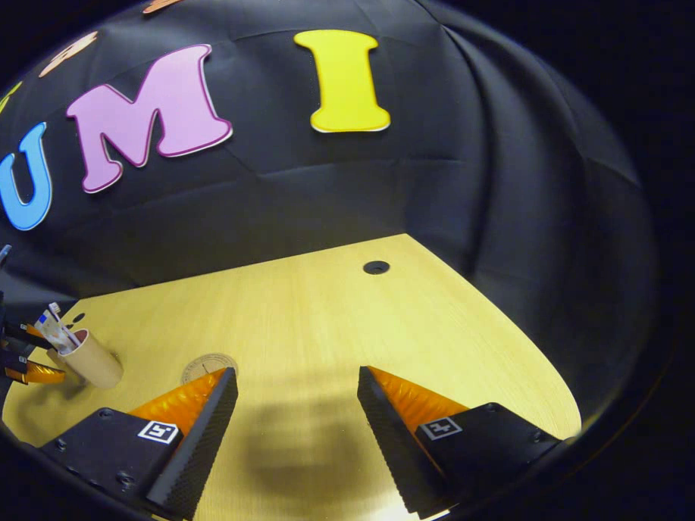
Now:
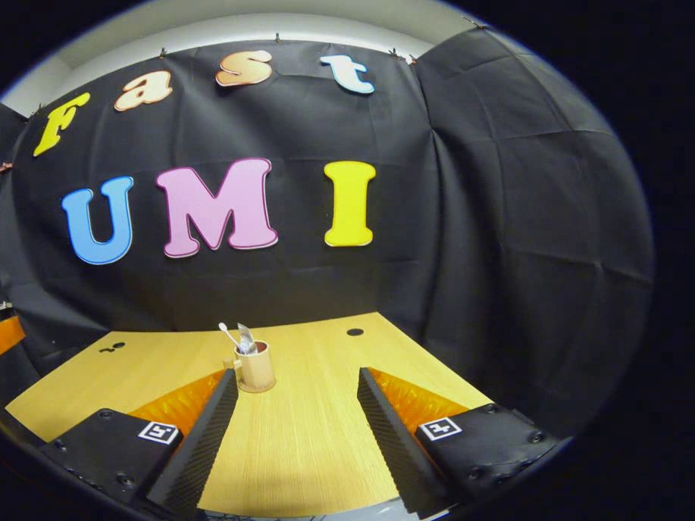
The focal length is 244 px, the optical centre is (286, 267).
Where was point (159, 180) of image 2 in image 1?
[69, 110]
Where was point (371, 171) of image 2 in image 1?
[370, 41]
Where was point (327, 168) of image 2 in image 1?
[300, 37]
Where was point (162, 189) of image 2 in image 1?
[73, 118]
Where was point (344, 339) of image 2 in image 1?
[359, 281]
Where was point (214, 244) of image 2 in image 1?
[139, 159]
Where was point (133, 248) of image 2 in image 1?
[55, 197]
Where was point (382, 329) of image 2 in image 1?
[416, 261]
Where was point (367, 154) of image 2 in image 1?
[359, 26]
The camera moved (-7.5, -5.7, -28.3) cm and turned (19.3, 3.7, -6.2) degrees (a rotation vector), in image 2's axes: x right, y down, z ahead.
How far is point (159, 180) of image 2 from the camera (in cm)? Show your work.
Same point in image 1: (69, 110)
Lens distortion: too large to triangulate
Depth ≈ 63.2 cm
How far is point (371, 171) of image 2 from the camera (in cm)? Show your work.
Same point in image 1: (370, 41)
Lens distortion: too large to triangulate
Depth ≈ 69.5 cm
